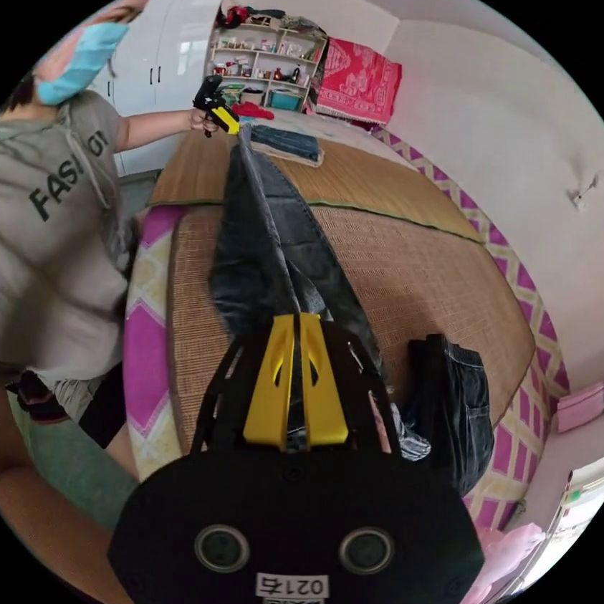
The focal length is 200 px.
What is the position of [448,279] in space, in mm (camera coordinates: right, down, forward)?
(807, -140, 974)

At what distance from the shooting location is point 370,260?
82.3cm

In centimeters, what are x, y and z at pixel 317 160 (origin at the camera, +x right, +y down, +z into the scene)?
(9.7, -88.3, 113.0)

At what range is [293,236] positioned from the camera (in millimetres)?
733

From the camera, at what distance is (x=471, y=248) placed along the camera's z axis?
136.3cm

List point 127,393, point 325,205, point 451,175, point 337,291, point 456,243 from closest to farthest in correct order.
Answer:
point 127,393
point 337,291
point 325,205
point 456,243
point 451,175

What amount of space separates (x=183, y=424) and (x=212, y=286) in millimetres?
372

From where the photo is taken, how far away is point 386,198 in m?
1.215

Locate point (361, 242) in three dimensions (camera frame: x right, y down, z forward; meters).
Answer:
(0.258, -0.263, 0.866)

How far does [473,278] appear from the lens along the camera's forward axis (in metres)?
1.109

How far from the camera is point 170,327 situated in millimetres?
481

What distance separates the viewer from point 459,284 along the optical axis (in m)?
0.997

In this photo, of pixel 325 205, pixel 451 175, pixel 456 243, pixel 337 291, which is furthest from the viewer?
pixel 451 175

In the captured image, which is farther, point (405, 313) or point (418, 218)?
point (418, 218)

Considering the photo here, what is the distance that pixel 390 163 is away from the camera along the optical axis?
5.994 ft

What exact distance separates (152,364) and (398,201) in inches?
62.28

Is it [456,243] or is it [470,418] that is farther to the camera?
[456,243]

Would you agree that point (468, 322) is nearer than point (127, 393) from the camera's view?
No

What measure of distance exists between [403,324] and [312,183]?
84.7 cm

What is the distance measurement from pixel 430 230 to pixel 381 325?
3.294 feet

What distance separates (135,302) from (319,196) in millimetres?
903

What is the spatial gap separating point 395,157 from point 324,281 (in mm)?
2502

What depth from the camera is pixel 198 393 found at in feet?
1.344
